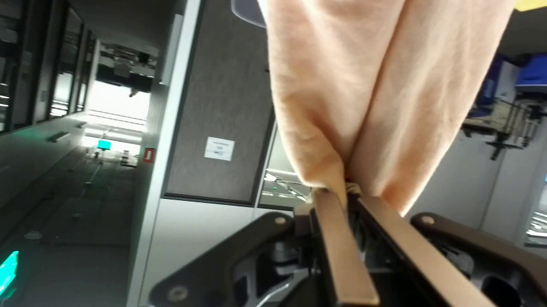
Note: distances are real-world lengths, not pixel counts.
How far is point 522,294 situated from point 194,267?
0.099 meters

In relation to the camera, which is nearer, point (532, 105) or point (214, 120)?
point (214, 120)

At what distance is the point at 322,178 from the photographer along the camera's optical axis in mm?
137

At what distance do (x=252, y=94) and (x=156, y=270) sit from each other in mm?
2213

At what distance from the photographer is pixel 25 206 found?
447.8 cm

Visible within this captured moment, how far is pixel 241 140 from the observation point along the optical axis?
3.307 metres

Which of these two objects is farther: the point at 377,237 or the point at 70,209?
the point at 70,209

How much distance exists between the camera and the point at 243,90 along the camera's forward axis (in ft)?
10.258

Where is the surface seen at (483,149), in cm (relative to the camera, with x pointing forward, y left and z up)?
(495.2, -328.3, 9.7)

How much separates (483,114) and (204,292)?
5494 millimetres

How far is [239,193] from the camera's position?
11.520ft

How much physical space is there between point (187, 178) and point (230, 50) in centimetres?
136.5

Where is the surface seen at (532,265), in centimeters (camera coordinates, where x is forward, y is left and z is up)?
(9.6, -7.9, -3.4)

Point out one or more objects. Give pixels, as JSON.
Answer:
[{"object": "pale peach shirt", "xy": [384, 85]}]

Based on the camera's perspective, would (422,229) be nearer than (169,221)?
Yes

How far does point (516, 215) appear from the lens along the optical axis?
4925 mm

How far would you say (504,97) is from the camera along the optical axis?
14.993 ft

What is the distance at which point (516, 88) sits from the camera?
178.04 inches
